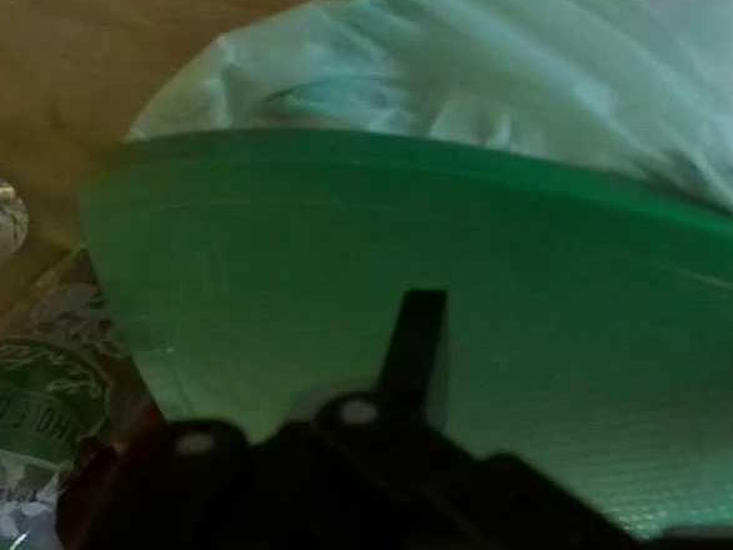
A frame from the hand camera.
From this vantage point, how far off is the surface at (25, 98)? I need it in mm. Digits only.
525
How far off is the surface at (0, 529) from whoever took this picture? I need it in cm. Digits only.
46.1
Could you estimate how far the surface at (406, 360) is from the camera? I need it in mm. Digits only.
133
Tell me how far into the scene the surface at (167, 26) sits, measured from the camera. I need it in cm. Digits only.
45.9
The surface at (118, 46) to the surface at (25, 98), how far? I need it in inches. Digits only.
3.0
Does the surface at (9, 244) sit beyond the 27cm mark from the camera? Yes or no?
yes
